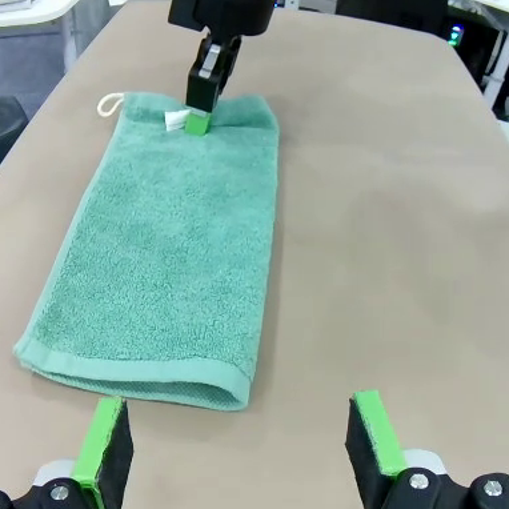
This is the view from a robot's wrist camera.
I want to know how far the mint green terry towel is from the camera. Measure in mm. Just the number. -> 358
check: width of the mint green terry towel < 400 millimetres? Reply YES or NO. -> YES
